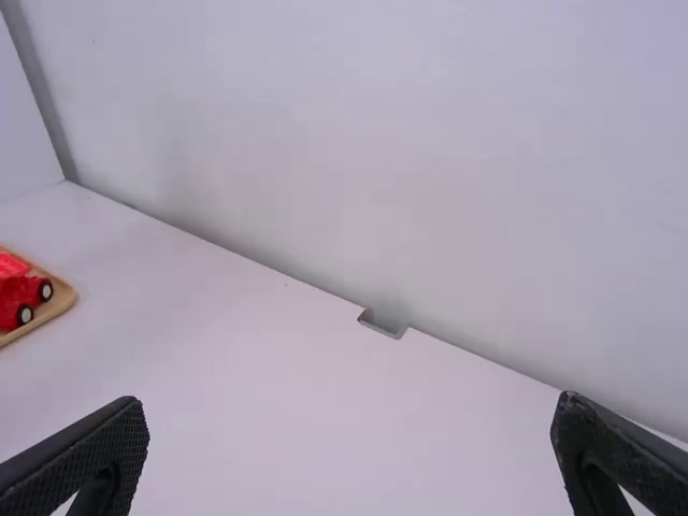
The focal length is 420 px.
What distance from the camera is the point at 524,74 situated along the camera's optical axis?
38.1cm

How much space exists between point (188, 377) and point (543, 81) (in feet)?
1.556

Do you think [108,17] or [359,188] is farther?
[108,17]

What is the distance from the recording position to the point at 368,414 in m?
0.452

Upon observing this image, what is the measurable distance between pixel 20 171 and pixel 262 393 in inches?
27.82

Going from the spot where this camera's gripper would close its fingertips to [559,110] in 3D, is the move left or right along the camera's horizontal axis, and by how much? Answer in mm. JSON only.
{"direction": "right", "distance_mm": 194}

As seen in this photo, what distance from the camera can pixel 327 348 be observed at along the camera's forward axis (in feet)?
1.731

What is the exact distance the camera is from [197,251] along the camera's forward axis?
68.7cm

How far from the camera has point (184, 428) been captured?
42.7cm

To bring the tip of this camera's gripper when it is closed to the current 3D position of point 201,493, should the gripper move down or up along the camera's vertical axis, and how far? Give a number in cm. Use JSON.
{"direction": "down", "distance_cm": 17.2}

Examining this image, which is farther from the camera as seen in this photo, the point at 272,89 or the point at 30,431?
the point at 272,89

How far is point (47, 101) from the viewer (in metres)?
0.808

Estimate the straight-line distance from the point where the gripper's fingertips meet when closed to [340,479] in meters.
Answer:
0.341

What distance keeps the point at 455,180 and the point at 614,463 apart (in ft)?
1.364

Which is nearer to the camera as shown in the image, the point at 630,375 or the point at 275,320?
the point at 630,375

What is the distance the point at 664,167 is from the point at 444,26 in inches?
9.17

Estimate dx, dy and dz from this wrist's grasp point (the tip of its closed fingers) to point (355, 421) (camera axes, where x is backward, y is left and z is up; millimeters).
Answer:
(-349, -10, -133)

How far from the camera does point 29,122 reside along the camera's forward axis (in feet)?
2.583

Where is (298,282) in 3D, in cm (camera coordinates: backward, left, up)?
(-63.3, 7.0, -2.9)

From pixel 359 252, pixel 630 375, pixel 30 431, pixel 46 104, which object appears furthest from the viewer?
pixel 46 104

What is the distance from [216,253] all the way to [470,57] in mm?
470

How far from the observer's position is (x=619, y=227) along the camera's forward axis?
40.0cm

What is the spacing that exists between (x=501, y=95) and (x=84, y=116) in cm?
73.9

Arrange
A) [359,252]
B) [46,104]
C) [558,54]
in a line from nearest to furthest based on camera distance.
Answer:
[558,54], [359,252], [46,104]

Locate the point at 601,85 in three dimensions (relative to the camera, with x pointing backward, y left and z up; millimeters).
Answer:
(-356, -218, 151)

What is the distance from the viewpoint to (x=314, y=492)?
0.382 metres

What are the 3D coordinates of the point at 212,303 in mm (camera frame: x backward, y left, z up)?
(-585, 185, -56)
